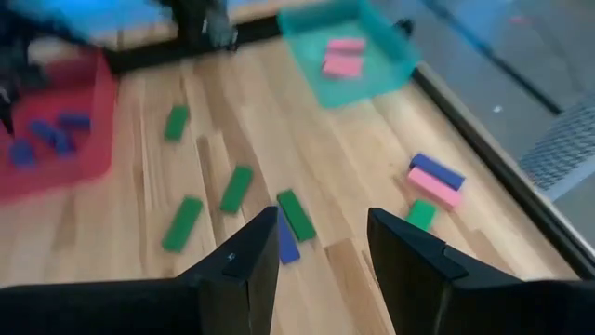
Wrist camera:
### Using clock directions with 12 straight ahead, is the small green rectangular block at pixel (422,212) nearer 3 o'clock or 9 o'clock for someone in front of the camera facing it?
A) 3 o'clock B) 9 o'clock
B) 9 o'clock

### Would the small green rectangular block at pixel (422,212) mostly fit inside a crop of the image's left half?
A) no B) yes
A) no

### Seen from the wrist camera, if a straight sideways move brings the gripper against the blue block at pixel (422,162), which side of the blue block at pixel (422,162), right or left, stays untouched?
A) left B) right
B) right

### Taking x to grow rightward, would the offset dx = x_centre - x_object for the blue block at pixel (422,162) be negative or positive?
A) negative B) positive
A) negative

